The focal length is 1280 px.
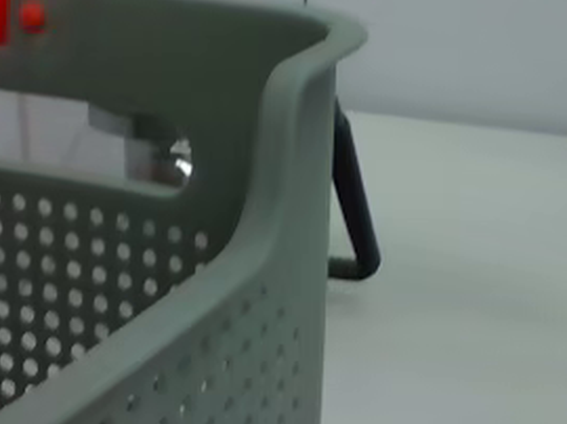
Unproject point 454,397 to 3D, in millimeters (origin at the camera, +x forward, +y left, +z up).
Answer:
(540, -73, -79)

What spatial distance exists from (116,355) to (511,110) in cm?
73.3

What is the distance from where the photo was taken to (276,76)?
28.8cm

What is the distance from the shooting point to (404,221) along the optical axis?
29.18 inches

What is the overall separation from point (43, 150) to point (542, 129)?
422 millimetres

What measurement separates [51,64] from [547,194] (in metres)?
0.452

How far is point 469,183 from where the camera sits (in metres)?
0.807

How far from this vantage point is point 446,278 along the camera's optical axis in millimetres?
664

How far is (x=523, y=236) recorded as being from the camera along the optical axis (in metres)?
0.719

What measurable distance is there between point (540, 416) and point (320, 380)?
0.662 ft

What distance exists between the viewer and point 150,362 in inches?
9.48

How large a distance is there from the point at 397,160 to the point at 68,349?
17.87 inches

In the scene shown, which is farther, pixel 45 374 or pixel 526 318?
pixel 526 318

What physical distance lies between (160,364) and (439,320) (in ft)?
1.227

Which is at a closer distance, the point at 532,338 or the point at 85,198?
the point at 85,198

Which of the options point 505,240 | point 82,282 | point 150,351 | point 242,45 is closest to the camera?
point 150,351

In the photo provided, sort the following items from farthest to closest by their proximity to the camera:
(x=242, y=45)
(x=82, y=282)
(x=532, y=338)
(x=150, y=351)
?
(x=532, y=338) > (x=82, y=282) > (x=242, y=45) > (x=150, y=351)

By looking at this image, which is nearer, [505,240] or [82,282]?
[82,282]

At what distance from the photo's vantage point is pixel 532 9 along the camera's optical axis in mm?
906

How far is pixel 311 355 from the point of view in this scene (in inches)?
13.48

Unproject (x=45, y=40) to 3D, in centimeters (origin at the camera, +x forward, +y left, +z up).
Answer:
(40.4, 7.4, 5.3)

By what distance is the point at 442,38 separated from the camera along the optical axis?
937 mm

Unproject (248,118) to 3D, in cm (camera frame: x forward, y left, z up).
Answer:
(37.4, 1.0, 2.7)
